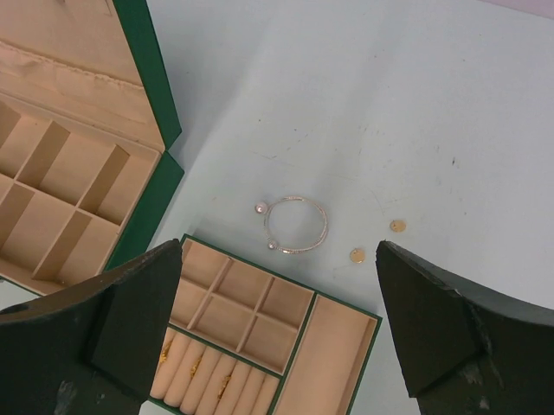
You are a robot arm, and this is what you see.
Input: What's the camera's distance to the tray at column 260, row 320 in inches? Roughly is fine.
Output: 13
Input: Next: the surface at column 399, row 51 or the surface at column 276, row 271, which is closer to the camera?
Output: surface at column 276, row 271
Input: Please report the distance between the lens and the surface at column 260, row 152. Answer in inches. Roughly is fine.
Output: 16
Input: The surface at column 443, row 290 or the surface at column 239, row 152, farther from camera?
Output: surface at column 239, row 152
